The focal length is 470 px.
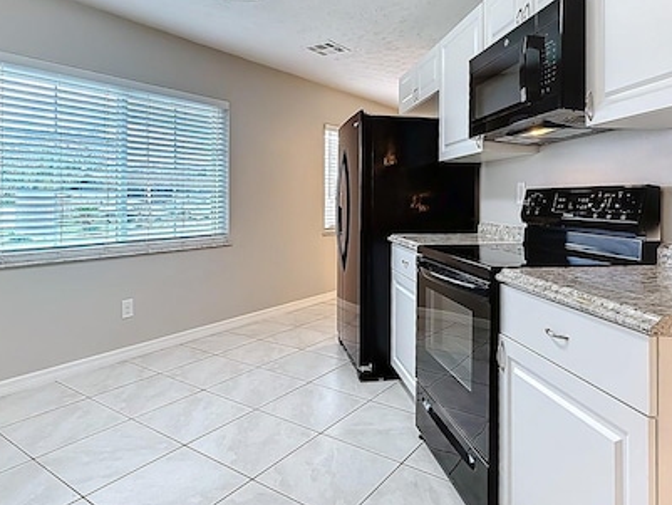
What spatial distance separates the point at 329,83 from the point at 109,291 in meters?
3.08

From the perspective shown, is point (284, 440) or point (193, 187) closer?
point (284, 440)

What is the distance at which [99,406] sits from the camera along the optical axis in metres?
2.65

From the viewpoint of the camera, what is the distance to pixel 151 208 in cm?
361

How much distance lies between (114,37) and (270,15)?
1106 mm

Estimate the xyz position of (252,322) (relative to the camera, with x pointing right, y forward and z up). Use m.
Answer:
(-0.78, 4.44, -0.65)

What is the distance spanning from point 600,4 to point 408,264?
151cm

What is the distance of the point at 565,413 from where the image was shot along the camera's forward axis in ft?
3.83

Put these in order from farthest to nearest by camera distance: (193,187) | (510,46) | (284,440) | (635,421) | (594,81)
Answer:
(193,187)
(284,440)
(510,46)
(594,81)
(635,421)

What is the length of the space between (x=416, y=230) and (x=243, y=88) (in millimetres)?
2234

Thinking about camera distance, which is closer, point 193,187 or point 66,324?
point 66,324

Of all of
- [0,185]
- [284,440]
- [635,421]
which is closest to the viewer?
[635,421]

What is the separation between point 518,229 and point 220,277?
2.60 m

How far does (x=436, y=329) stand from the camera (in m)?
2.05

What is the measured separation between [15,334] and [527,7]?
3205 mm

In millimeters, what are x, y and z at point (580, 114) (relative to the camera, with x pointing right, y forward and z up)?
(830, 1545, 467)

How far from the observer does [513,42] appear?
1.72 metres

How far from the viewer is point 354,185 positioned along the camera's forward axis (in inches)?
124

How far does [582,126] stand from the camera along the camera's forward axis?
1.69m

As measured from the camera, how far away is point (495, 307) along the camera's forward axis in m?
1.48

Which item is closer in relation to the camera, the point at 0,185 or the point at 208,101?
the point at 0,185

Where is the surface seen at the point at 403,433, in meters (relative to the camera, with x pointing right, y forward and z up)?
(0.33, 2.32, -0.88)

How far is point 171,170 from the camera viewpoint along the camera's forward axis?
372cm
